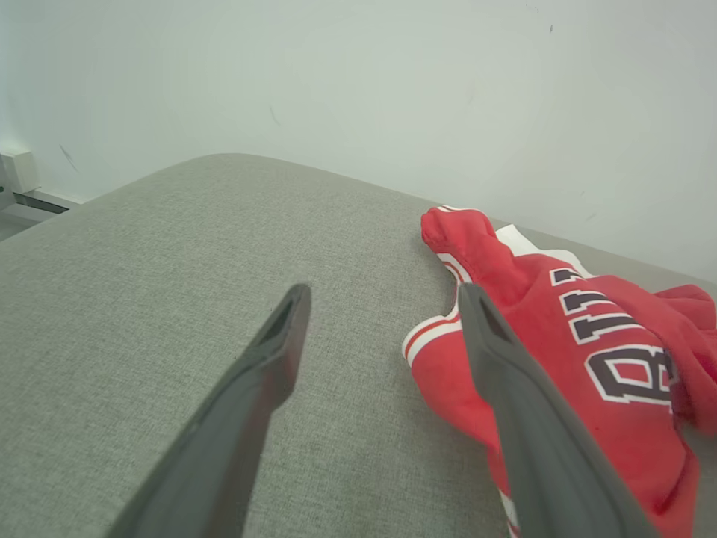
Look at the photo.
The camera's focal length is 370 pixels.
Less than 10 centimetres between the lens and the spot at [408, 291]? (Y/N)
N
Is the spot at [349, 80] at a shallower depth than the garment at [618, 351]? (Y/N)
N
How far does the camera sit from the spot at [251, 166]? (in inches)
18.7
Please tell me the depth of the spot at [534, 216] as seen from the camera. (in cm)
62.7
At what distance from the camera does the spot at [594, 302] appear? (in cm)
16.9
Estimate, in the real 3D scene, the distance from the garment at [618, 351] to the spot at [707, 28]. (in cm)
61.4
